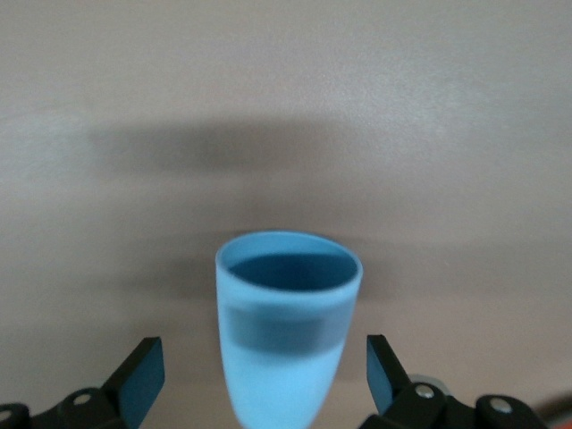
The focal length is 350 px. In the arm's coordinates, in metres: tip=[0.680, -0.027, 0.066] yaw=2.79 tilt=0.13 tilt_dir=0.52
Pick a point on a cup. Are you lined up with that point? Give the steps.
Cup: at (289, 283)
Going straight down, the gripper lands at: (265, 341)
Error right in the picture ≈ 0.008 m
Error up in the picture ≈ 0.005 m
Picture right, in the arm's axes = (cos(yaw), sin(yaw)) = (cos(2.79), sin(2.79)) = (-0.939, 0.344)
Picture up, in the arm's axes = (-sin(yaw), cos(yaw)) = (-0.344, -0.939)
Move = error right × picture right + error up × picture up = 0.008 × (-0.939, 0.344) + 0.005 × (-0.344, -0.939) = (-0.009, -0.002) m
Target = tip + move = (0.680, -0.027) + (-0.009, -0.002) = (0.671, -0.029) m
Length of the move = √((-0.009)² + (-0.002)²) = 0.009 m
Lined up (within 0.02 m)? 0.009 < 0.02, so yes
